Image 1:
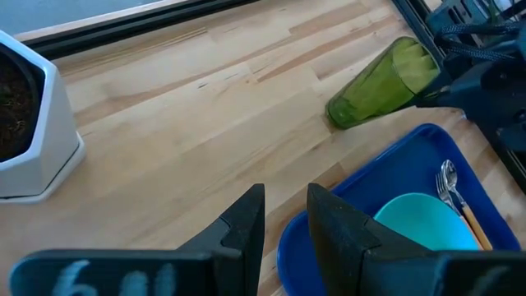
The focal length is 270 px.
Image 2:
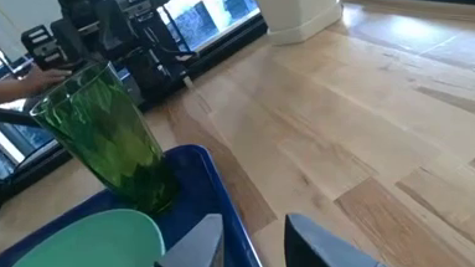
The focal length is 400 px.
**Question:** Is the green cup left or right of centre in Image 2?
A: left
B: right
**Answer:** A

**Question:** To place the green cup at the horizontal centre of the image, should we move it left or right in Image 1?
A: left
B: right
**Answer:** A

